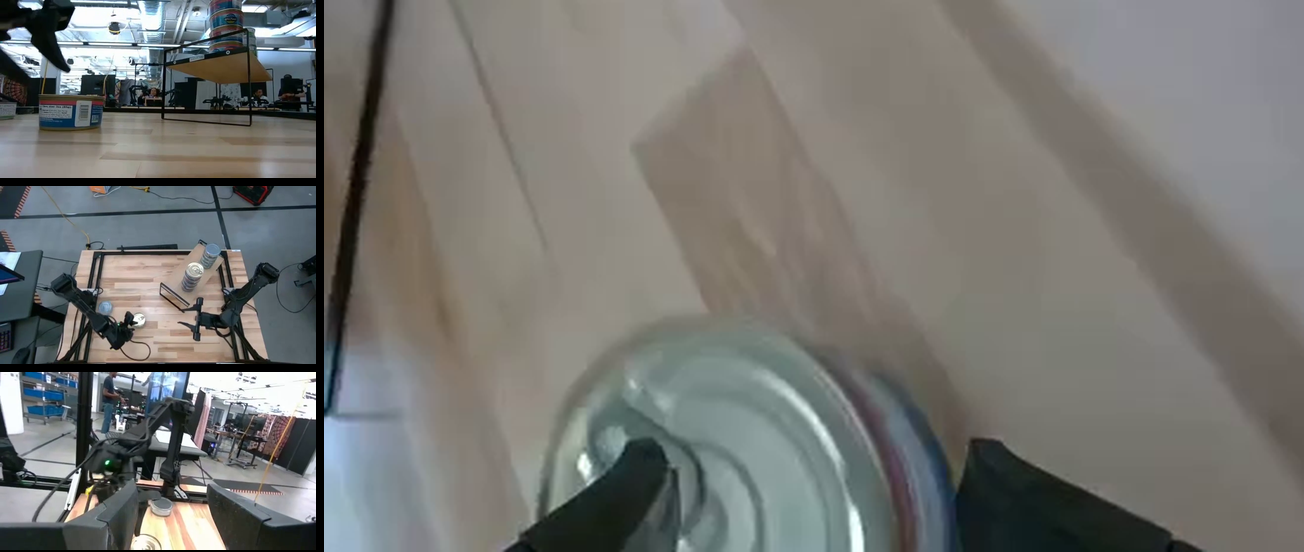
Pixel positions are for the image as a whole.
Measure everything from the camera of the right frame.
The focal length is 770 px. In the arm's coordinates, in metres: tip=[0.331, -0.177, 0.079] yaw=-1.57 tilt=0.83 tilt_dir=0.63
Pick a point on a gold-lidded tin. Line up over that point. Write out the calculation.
Gold-lidded tin: at (751, 536)
Going straight down, the gripper lands at: (895, 499)
Offset right in the picture ≈ -0.028 m
Offset up in the picture ≈ -0.006 m
Picture right, in the arm's axes = (cos(yaw), sin(yaw)) = (cos(-1.57), sin(-1.57)) = (0.001, -1.000)
Picture up, in the arm's axes = (-sin(yaw), cos(yaw)) = (1.000, 0.001)
Move = offset right × picture right + offset up × picture up = -0.028 × (0.001, -1.000) + (-0.006) × (1.000, 0.001) = (-0.006, 0.028) m
New position = tip + move = (0.331, -0.177) + (-0.006, 0.028) = (0.325, -0.149) m
Length of the move = √((-0.006)² + 0.028²) = 0.029 m
Lined up already (within 0.02 m)? 0.029 ≥ 0.02, so no
